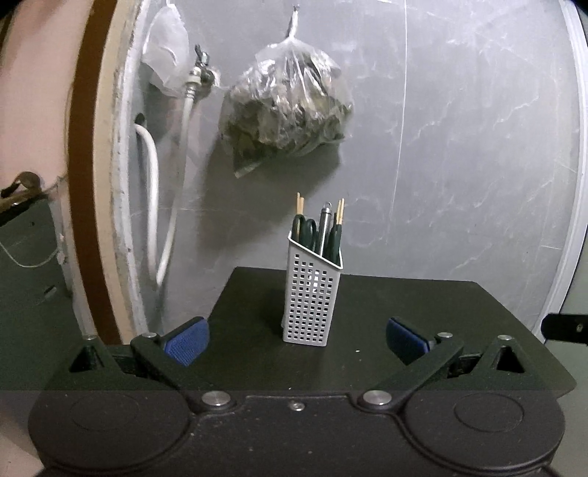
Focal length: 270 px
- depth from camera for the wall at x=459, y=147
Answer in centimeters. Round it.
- about 58 centimeters
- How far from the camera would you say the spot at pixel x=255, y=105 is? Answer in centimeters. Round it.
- about 40 centimeters
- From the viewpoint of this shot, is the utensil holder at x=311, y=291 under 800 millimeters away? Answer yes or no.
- yes
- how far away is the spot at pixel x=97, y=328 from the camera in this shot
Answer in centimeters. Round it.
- about 59 centimeters
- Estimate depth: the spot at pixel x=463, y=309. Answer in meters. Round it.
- about 0.55 meters
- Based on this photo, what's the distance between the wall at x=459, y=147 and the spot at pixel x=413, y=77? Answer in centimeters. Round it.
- about 21 centimeters
